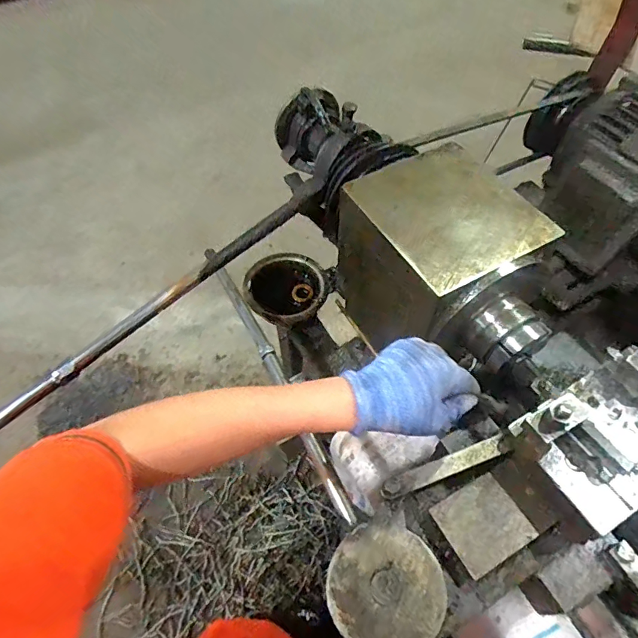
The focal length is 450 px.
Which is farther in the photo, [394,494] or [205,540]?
[205,540]

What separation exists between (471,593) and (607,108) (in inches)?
24.68

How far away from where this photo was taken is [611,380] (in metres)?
0.447

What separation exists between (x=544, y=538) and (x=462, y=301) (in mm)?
238

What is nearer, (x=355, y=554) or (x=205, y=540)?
(x=355, y=554)

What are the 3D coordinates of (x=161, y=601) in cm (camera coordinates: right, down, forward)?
(-40.2, 72.1, 113.5)

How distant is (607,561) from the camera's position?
41.2 cm

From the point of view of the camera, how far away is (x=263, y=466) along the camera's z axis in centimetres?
131.4

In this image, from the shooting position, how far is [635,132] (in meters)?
0.568

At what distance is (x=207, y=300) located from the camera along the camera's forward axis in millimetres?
1631

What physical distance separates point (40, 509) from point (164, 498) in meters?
1.134

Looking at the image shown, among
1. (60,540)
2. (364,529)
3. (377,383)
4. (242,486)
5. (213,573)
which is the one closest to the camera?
(60,540)

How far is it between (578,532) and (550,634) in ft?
0.467

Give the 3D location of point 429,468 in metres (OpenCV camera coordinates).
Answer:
(0.108, 0.146, 0.436)

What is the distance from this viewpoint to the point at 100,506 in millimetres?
271

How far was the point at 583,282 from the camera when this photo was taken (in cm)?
66.5

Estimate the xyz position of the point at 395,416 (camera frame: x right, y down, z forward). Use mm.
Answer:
(62, 78, 357)

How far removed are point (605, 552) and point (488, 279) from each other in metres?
0.278

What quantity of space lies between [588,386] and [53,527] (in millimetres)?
470

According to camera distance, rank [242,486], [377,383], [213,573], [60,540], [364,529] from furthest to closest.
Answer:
1. [242,486]
2. [213,573]
3. [364,529]
4. [377,383]
5. [60,540]

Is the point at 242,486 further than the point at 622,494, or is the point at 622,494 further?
the point at 242,486

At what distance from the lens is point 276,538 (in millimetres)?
1147

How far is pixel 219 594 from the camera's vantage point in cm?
111.6
